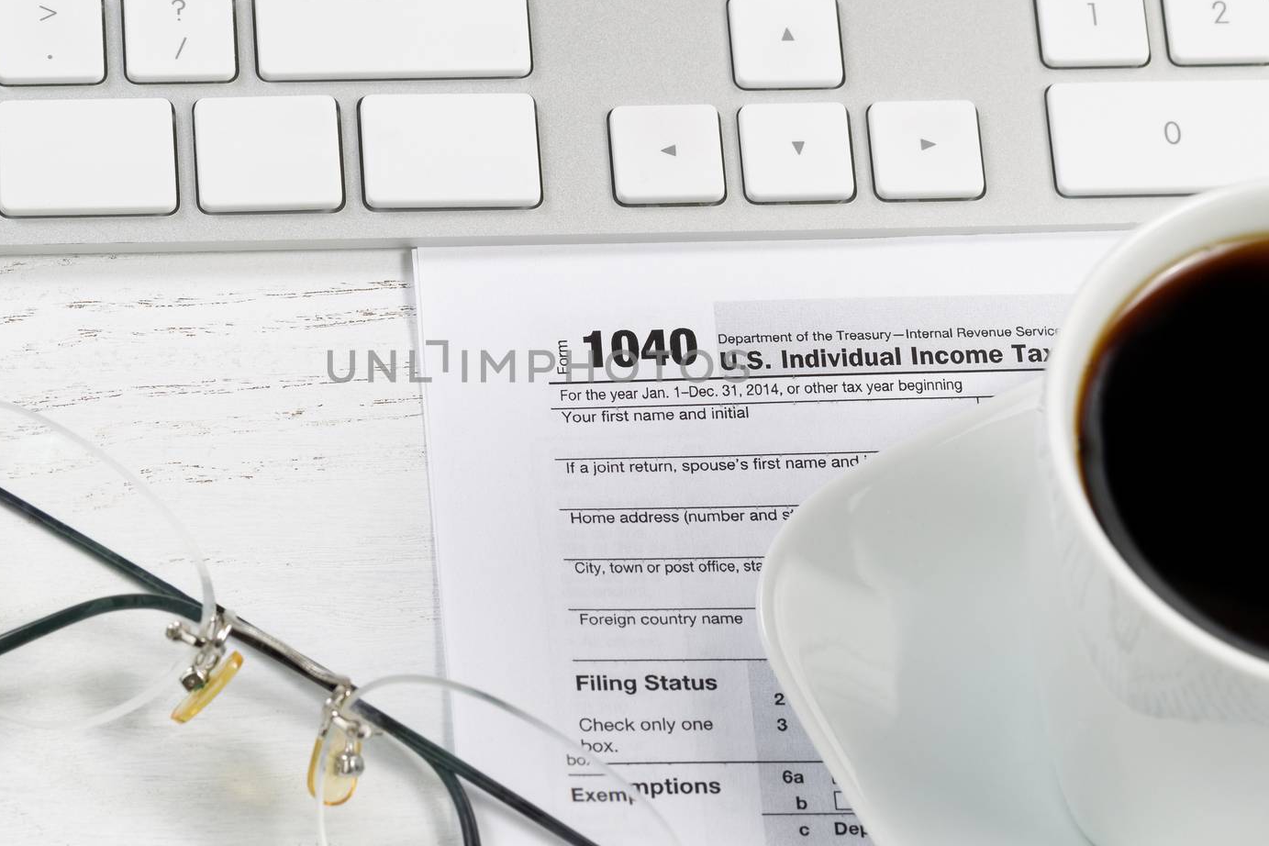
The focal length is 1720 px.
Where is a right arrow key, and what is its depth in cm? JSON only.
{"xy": [926, 150], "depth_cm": 25.3}
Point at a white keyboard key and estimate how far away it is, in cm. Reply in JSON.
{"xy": [393, 28], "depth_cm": 25.2}
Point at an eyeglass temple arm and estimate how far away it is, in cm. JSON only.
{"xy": [18, 638], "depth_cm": 24.4}
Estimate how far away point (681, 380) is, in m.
0.253
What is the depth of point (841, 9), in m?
0.258
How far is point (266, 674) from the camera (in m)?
0.243
